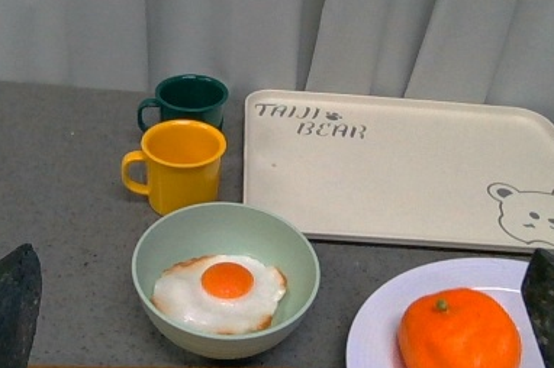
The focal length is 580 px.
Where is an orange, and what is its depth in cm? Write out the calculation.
Location: (459, 336)
Edges: (405, 364), (515, 327)
Apparent size = √((515 - 405)² + (364 - 327)²) = 116 px
Real size ≈ 7.6 cm
Distance = focal length · real size / apparent size = 580 · 7.6 / 116 = 38.0 cm
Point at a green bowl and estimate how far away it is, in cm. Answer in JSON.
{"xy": [206, 228], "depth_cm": 46.6}
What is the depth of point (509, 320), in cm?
38.1
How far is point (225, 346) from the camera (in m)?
0.366
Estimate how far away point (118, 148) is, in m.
0.636
